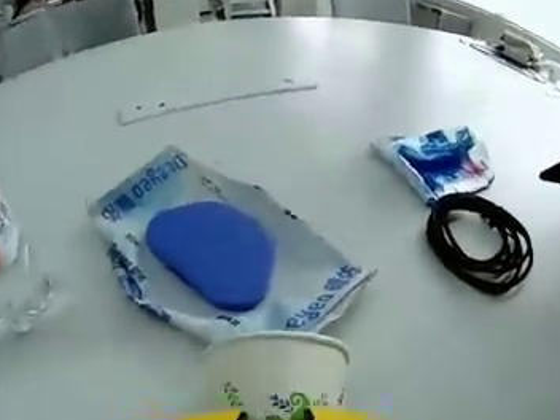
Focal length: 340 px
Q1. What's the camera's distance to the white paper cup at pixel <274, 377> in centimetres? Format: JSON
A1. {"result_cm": 10.8}

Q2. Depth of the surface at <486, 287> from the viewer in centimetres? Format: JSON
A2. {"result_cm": 22.7}

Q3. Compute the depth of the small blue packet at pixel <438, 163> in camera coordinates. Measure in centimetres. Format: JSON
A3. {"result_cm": 33.3}

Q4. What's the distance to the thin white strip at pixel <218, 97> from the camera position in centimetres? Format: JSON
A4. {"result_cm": 45.5}

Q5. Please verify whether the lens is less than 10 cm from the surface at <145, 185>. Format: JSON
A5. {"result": false}

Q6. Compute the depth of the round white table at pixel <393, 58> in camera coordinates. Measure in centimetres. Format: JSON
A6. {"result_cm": 70.1}

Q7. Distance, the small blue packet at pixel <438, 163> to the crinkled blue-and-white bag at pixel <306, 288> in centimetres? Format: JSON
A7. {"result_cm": 21.7}

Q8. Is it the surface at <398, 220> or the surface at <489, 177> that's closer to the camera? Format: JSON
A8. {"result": "surface at <398, 220>"}

